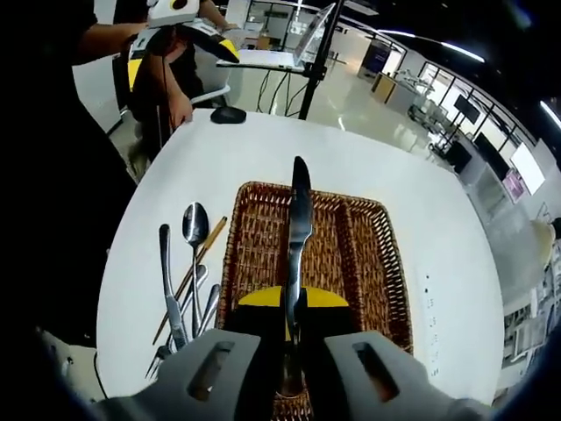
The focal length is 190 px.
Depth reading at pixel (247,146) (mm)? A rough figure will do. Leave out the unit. 404
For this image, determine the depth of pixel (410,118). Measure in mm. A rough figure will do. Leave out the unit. 4070
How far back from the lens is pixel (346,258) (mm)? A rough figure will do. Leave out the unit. 266
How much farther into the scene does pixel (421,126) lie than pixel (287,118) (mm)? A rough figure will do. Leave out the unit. 3476
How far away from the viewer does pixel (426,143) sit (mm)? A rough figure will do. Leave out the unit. 3288
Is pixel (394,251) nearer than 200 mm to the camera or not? no
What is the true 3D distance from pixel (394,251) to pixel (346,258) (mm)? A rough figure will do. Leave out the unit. 85
